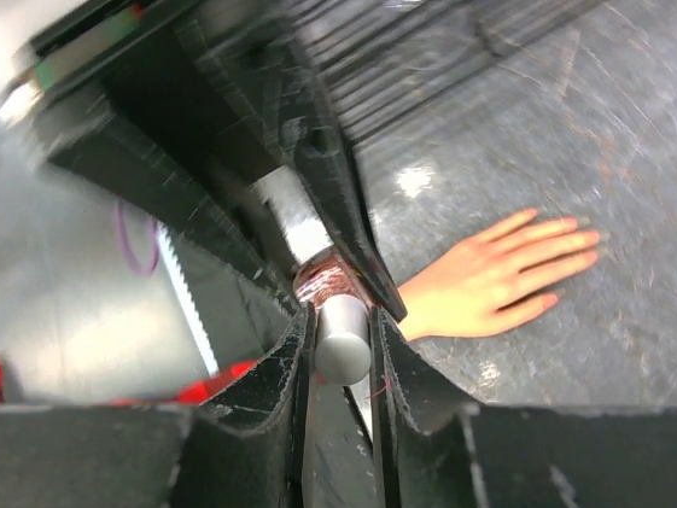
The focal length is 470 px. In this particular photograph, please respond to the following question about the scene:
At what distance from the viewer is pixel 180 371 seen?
20.03 inches

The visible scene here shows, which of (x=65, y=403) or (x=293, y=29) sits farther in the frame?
(x=65, y=403)

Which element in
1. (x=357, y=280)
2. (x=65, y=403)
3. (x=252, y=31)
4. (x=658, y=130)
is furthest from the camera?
(x=65, y=403)

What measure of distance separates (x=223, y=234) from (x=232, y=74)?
0.170 ft

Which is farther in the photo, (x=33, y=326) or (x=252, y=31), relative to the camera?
(x=33, y=326)

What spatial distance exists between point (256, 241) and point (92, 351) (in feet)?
1.545

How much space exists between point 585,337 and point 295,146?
14.76 inches

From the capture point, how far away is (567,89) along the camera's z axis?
0.423 metres

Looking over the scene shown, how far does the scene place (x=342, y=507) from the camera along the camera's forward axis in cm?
45.6

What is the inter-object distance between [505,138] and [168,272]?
37.3 cm

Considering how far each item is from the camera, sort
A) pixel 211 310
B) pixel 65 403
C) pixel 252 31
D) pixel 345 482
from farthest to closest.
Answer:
pixel 65 403, pixel 211 310, pixel 345 482, pixel 252 31

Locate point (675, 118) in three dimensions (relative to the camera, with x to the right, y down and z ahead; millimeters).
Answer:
(293, -118, 399)

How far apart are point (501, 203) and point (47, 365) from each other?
1.744 ft

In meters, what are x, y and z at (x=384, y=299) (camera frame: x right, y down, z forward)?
(0.017, 0.017, 0.171)

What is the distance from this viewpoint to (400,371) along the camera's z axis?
95 millimetres

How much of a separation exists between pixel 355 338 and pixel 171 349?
43.6cm

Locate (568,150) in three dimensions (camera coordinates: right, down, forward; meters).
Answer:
(0.209, -0.094, 0.420)

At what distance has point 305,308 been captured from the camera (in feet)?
0.473

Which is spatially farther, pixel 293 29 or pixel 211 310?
pixel 211 310

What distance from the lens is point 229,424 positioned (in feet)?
0.214

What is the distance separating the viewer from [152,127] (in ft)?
0.432

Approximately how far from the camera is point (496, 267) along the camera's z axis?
0.400 m

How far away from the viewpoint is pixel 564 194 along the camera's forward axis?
419 millimetres
